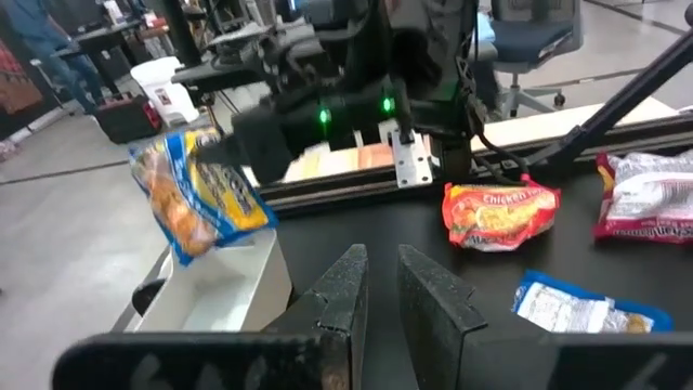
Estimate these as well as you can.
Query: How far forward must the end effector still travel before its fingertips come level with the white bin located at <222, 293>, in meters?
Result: 0.274
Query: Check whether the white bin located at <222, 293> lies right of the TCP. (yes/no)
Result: No.
